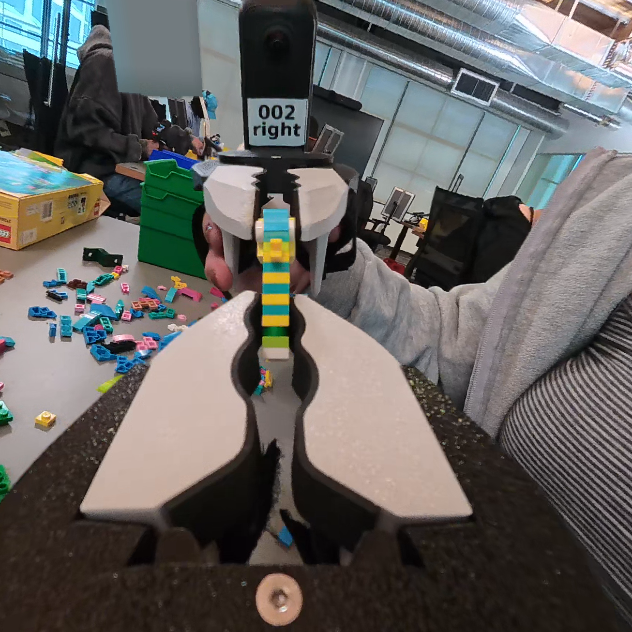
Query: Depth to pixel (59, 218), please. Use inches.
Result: The camera is 19.6 in from pixel (59, 218).
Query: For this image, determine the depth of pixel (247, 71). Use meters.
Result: Maybe 0.237 m.
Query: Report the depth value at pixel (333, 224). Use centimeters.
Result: The depth is 16.9 cm.
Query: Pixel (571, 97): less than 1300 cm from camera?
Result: yes
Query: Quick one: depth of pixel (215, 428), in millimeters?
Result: Roughly 75 mm from the viewpoint.
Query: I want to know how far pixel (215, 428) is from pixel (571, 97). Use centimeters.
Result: About 656.8 cm apart.
